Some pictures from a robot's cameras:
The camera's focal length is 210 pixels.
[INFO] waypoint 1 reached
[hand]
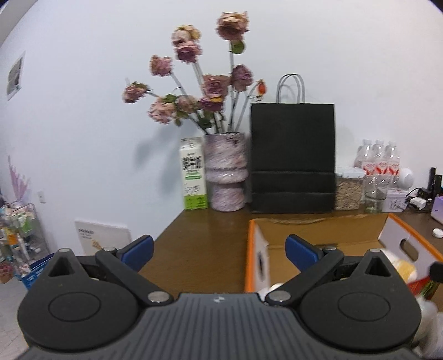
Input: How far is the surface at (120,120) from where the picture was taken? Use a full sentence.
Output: The camera is separated from the surface at (120,120) by 777 mm.
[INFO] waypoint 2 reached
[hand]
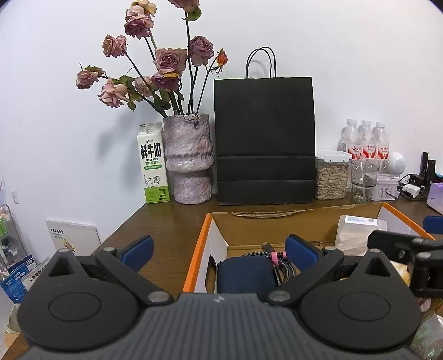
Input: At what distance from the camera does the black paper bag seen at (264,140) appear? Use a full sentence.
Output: The range from the camera to the black paper bag seen at (264,140) is 501 mm.
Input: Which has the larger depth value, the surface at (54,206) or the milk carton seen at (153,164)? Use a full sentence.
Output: Of the surface at (54,206) and the milk carton seen at (153,164), the more distant from the viewpoint is the surface at (54,206).
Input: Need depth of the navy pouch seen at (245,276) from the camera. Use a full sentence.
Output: From the lens, the navy pouch seen at (245,276) is about 221 mm away.
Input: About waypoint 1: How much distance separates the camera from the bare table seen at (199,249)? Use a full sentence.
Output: From where the picture was taken, the bare table seen at (199,249) is about 447 mm away.
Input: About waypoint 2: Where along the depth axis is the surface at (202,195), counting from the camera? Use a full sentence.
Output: The range from the camera to the surface at (202,195) is 573 mm.
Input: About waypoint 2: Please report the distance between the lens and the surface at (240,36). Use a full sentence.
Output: The surface at (240,36) is at a depth of 514 mm.
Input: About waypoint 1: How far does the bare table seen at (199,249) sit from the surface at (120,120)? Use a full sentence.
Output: The surface at (120,120) and the bare table seen at (199,249) sit about 654 mm from each other.
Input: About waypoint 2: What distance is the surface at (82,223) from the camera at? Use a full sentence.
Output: From the lens, the surface at (82,223) is about 805 mm away.
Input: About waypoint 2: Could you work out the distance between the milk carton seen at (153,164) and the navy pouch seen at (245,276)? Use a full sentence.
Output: From the milk carton seen at (153,164) to the navy pouch seen at (245,276) it is 443 mm.
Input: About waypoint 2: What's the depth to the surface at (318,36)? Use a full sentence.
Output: From the look of it, the surface at (318,36) is 477 mm from the camera.
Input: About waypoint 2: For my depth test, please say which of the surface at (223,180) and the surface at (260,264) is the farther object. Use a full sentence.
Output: Measured from the camera, the farther of the surface at (223,180) and the surface at (260,264) is the surface at (223,180).
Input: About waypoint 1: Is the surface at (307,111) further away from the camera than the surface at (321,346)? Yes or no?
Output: Yes
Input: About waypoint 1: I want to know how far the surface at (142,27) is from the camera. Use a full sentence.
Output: The distance between the lens and the surface at (142,27) is 646 mm.
